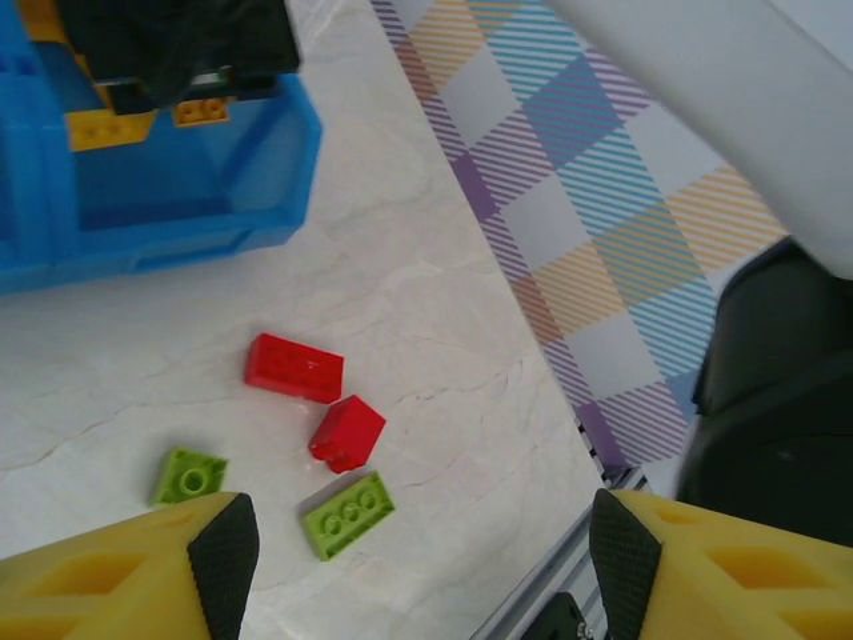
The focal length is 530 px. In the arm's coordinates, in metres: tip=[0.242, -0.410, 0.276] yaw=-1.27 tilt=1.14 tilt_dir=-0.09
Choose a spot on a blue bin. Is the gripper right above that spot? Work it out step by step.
Blue bin: pixel (196, 194)
Where the gripper would land: (99, 593)
Offset right in the picture ≈ -0.012 m, ignoring height (the point only appears right of the landing spot because of the viewpoint)
Offset up in the picture ≈ 0.254 m
Picture right, in the arm's axes = (cos(yaw), sin(yaw)) = (cos(-1.27), sin(-1.27)) = (0.296, -0.955)
Picture up, in the arm's axes = (-sin(yaw), cos(yaw)) = (0.955, 0.296)
Move = offset right × picture right + offset up × picture up = -0.012 × (0.296, -0.955) + 0.254 × (0.955, 0.296) = (0.239, 0.087) m
Target = tip + move = (0.242, -0.410) + (0.239, 0.087) = (0.481, -0.323) m
Distance to move = √(0.239² + 0.087²) = 0.254 m
Lined up (within 0.02 m)? 0.254 ≥ 0.02, so no
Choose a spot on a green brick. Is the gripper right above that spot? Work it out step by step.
Green brick: pixel (360, 507)
Where the gripper would land: (99, 593)
Offset right in the picture ≈ 0.143 m
Offset up in the picture ≈ 0.058 m
Picture right, in the arm's axes = (cos(yaw), sin(yaw)) = (cos(-1.27), sin(-1.27)) = (0.296, -0.955)
Picture up, in the arm's axes = (-sin(yaw), cos(yaw)) = (0.955, 0.296)
Move = offset right × picture right + offset up × picture up = 0.143 × (0.296, -0.955) + 0.058 × (0.955, 0.296) = (0.098, -0.119) m
Target = tip + move = (0.242, -0.410) + (0.098, -0.119) = (0.340, -0.529) m
Distance to move = √(0.098² + (-0.119)²) = 0.154 m
Lined up (within 0.02 m)? 0.154 ≥ 0.02, so no
